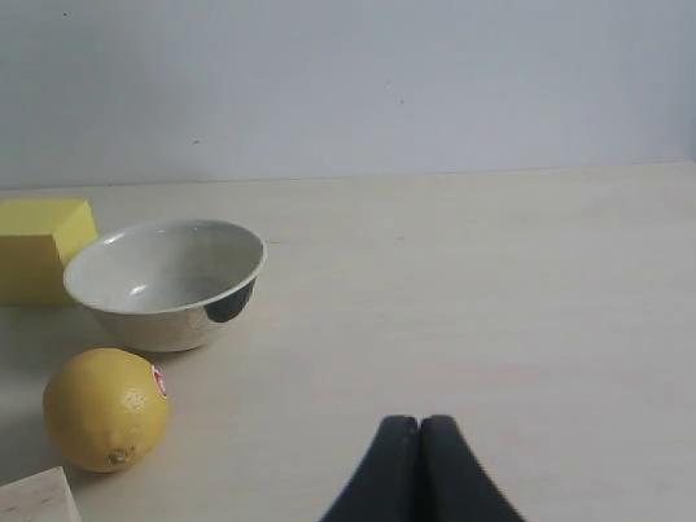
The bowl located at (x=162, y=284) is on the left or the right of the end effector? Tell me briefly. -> Hmm, left.
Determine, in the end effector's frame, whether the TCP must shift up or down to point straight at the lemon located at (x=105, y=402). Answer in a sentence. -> Move down.
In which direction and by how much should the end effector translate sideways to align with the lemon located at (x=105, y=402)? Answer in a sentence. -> I'd say 5.9 inches left.
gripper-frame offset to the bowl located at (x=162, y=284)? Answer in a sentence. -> It's 7.2 inches left, 3.5 inches down and 13.6 inches forward.
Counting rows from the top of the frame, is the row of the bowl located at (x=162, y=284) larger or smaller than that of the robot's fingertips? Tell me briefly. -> The row number is smaller for the bowl located at (x=162, y=284).
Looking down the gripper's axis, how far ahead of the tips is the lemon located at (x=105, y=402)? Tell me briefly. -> 7.0 inches ahead.
